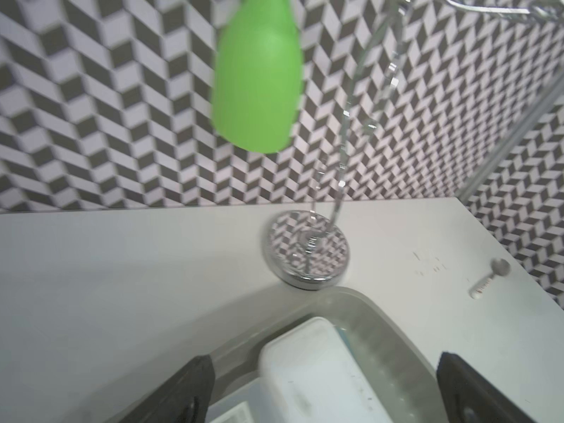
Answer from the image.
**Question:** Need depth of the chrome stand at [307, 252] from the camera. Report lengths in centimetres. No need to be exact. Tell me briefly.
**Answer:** It's 38 cm away.

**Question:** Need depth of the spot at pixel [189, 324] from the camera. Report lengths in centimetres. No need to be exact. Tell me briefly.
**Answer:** It's 29 cm away.

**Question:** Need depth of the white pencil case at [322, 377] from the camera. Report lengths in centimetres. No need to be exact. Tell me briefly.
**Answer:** It's 23 cm away.

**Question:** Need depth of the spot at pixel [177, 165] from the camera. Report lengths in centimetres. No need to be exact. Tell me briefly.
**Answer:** It's 38 cm away.

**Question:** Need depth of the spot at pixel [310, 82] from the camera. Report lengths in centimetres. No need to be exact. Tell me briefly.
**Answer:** It's 36 cm away.

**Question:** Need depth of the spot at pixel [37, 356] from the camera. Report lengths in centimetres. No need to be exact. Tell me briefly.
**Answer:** It's 25 cm away.

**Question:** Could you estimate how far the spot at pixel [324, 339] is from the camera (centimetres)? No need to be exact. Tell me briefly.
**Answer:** That's 26 cm.

